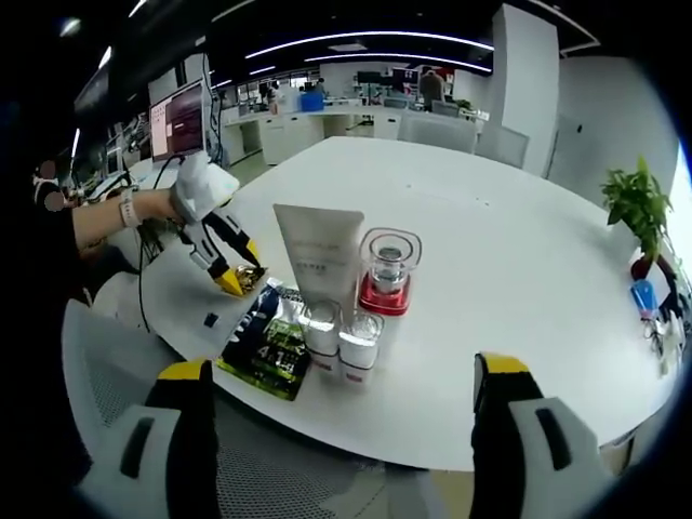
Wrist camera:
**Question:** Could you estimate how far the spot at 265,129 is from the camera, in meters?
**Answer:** 2.531

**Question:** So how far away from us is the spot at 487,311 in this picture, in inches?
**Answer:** 10.9

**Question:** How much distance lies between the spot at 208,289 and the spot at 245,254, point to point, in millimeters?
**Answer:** 91

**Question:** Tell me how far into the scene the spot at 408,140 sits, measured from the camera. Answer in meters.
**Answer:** 1.099

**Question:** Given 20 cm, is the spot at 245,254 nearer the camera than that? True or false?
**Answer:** false

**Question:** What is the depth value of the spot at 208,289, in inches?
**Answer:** 13.0

